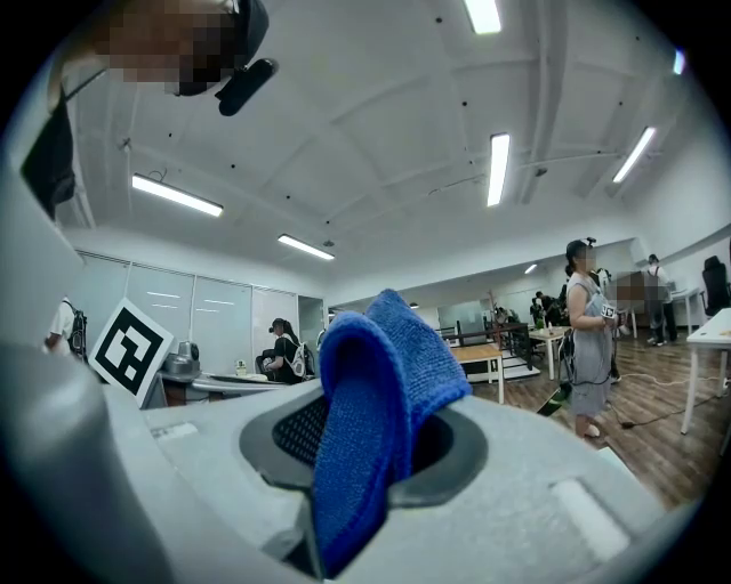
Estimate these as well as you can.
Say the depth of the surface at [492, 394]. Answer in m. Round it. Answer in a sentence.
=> From the viewpoint of this photo, the surface at [492, 394] is 2.05 m away.
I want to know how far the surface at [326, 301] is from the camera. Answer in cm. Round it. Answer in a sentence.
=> From the viewpoint of this photo, the surface at [326, 301] is 457 cm away.
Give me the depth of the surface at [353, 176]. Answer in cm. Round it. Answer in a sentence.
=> Seen from the camera, the surface at [353, 176] lies at a depth of 240 cm.
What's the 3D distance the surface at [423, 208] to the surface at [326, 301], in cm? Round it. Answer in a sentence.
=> As the crow flies, the surface at [423, 208] to the surface at [326, 301] is 328 cm.
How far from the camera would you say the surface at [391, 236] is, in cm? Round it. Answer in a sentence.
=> The surface at [391, 236] sits 397 cm from the camera.
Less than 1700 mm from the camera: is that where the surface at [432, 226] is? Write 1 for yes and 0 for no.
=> 0
